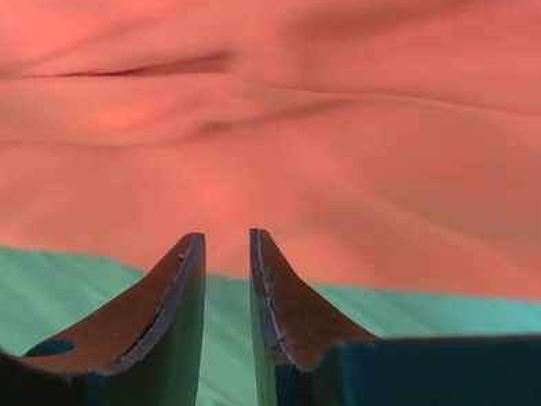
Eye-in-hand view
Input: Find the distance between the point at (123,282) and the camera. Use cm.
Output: Maybe 28.3 cm.
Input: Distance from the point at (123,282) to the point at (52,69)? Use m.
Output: Around 0.113 m.
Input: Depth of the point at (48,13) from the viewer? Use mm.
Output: Roughly 234 mm.
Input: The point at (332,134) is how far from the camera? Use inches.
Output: Roughly 8.0 in from the viewpoint.
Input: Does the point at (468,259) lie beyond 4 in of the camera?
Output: Yep.
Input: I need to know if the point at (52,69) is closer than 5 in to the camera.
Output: Nope.
